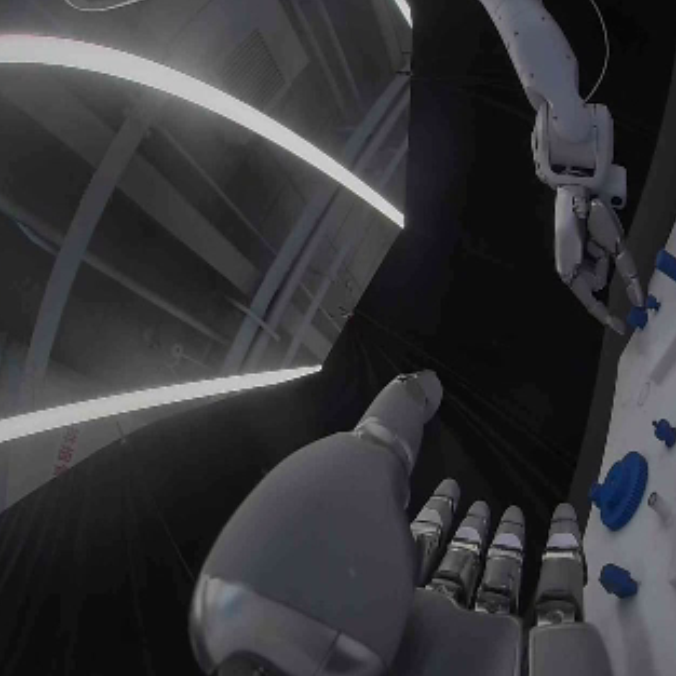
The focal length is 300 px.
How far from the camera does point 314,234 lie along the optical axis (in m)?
2.90

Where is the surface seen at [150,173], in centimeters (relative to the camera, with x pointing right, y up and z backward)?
(-132.0, 97.7, -180.9)

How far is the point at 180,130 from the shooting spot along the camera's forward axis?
76.33 inches

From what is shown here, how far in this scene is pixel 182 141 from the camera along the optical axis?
1.98 metres

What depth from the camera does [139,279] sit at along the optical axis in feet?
6.73

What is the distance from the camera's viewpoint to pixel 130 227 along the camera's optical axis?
73.06 inches

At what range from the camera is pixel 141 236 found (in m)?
1.94

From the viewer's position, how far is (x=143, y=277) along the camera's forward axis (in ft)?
6.79

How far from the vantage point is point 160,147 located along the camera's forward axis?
1.86 m

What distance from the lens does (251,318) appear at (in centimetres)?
277.9

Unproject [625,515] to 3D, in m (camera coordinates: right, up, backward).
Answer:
(0.206, -0.091, -0.130)
